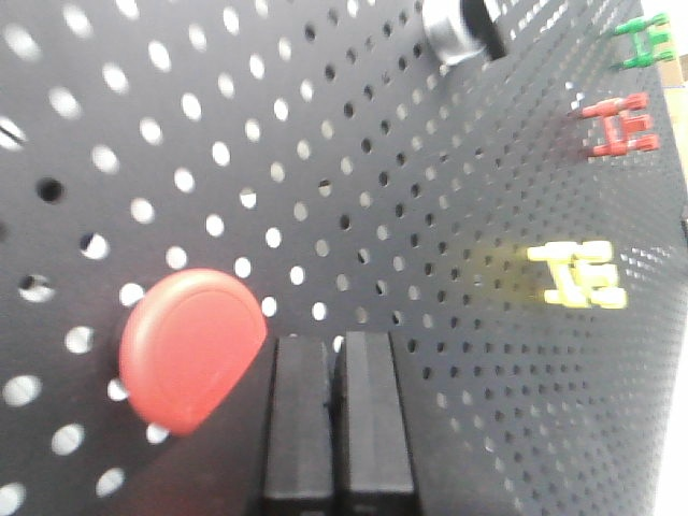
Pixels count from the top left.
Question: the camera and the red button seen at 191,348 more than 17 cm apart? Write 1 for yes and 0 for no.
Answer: 0

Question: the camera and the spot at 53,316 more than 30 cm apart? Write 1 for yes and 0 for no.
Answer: 0

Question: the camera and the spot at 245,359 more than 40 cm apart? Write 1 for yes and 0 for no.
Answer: 0

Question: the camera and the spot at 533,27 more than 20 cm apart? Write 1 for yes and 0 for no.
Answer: 1

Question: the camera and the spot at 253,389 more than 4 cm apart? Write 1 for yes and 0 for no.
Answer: 1

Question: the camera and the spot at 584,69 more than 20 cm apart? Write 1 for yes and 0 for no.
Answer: 1

